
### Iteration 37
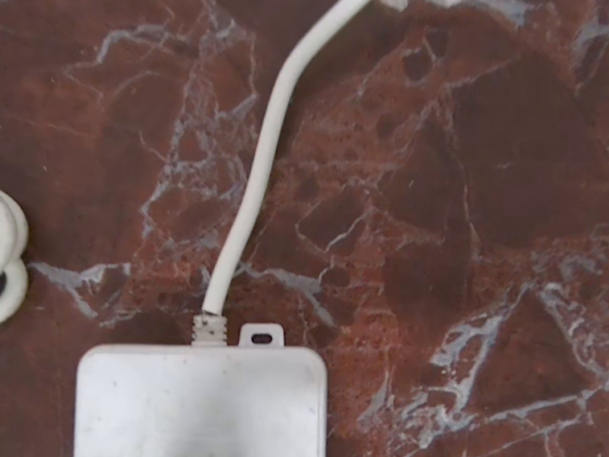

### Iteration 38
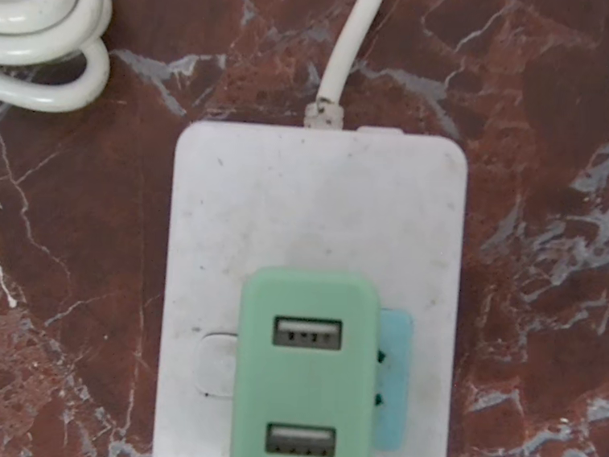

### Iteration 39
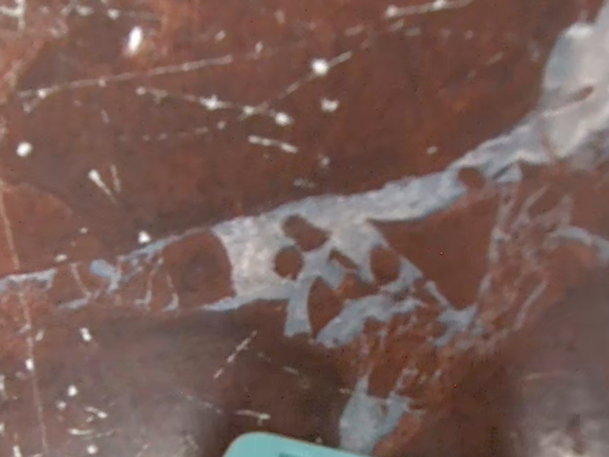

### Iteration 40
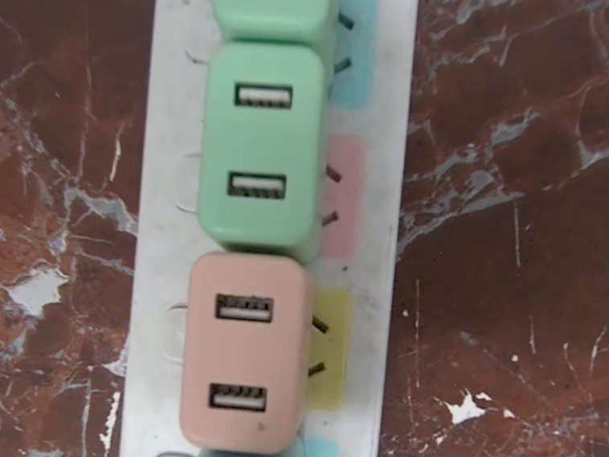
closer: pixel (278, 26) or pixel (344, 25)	pixel (278, 26)
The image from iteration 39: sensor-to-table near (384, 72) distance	8.7 cm
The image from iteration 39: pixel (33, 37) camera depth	9.4 cm
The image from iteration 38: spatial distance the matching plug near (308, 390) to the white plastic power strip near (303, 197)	6.2 cm
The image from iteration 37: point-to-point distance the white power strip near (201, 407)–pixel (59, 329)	7.2 cm
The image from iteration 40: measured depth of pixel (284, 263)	11.7 cm
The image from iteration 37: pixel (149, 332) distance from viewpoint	19.9 cm
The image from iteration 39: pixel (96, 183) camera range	9.4 cm
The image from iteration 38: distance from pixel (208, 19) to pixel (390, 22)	5.9 cm
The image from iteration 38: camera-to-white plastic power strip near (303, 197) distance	14.7 cm
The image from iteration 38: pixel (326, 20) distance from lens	18.6 cm
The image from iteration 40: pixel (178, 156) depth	16.7 cm
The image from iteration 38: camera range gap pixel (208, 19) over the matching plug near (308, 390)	9.3 cm
